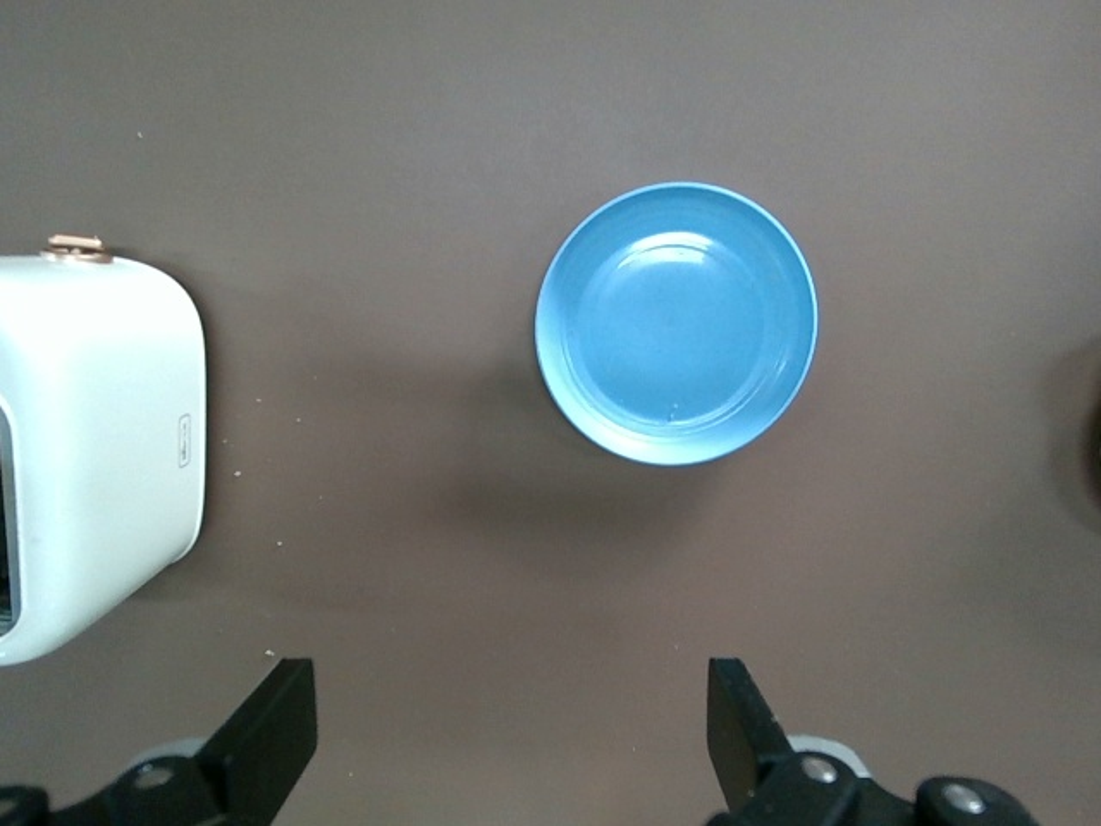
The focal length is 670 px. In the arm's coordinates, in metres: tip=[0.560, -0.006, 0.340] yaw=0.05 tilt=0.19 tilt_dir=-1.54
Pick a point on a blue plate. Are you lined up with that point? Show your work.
Blue plate: pixel (678, 310)
Going straight down, the gripper lands at: (542, 376)
Offset right in the picture ~ 0.100 m
Offset up in the picture ~ 0.048 m
Picture right, in the arm's axes = (cos(yaw), sin(yaw)) = (cos(0.05), sin(0.05)) = (0.999, 0.050)
Picture up, in the arm's axes = (-sin(yaw), cos(yaw)) = (-0.050, 0.999)
Move = offset right * picture right + offset up * picture up = 0.100 * (0.999, 0.050) + 0.048 * (-0.050, 0.999) = (0.098, 0.053) m
New position = tip + move = (0.560, -0.006) + (0.098, 0.053) = (0.658, 0.047) m
Distance to move = sqrt(0.098**2 + 0.053**2) = 0.111 m
Lined up (within 0.02 m)? 0.111 >= 0.02, so no
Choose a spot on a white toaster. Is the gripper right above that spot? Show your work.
White toaster: pixel (100, 334)
Going straight down, the gripper lands at: (542, 376)
Offset right in the picture ~ -0.245 m
Offset up in the picture ~ 0.056 m
Picture right, in the arm's axes = (cos(yaw), sin(yaw)) = (cos(0.05), sin(0.05)) = (0.999, 0.050)
Picture up, in the arm's axes = (-sin(yaw), cos(yaw)) = (-0.050, 0.999)
Move = offset right * picture right + offset up * picture up = -0.245 * (0.999, 0.050) + 0.056 * (-0.050, 0.999) = (-0.248, 0.044) m
New position = tip + move = (0.560, -0.006) + (-0.248, 0.044) = (0.312, 0.038) m
Distance to move = sqrt((-0.248)**2 + 0.044**2) = 0.252 m
Lined up (within 0.02 m)? 0.252 >= 0.02, so no
